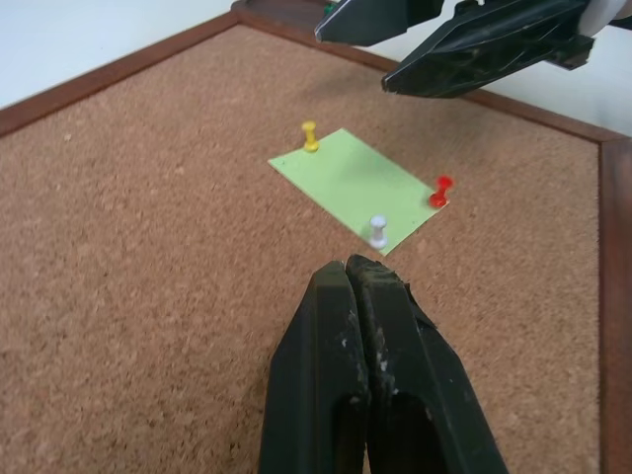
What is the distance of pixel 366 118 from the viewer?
0.219m

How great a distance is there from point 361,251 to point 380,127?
0.299 feet

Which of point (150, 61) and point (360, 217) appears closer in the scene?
point (360, 217)

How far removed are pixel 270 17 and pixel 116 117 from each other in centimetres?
17.1

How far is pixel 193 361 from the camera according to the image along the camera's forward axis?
0.117m

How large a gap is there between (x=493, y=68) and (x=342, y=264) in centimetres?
10.6

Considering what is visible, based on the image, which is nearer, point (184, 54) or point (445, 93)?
point (445, 93)

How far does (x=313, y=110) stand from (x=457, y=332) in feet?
0.474

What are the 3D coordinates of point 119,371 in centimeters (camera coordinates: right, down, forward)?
(-5.7, 3.9, 11.3)

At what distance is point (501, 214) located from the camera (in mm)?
176

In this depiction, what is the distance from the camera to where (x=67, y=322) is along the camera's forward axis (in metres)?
0.121

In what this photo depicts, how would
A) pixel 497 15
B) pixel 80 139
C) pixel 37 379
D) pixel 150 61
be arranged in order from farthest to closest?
pixel 150 61 → pixel 80 139 → pixel 497 15 → pixel 37 379

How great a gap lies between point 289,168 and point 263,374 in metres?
0.099

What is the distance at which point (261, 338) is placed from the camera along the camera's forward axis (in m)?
0.125

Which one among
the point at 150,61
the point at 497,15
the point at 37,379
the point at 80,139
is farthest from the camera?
the point at 150,61

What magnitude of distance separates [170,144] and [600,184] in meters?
0.218

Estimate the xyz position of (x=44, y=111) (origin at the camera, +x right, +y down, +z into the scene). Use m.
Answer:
(-0.135, -0.063, 0.191)

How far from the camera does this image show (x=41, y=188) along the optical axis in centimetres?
15.8

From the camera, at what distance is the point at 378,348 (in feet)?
0.210

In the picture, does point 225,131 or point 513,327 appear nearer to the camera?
point 513,327

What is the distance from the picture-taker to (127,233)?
0.482 feet

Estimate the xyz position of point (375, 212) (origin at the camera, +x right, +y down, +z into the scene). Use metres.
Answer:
(0.026, -0.011, 0.169)

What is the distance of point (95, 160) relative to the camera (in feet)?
0.565
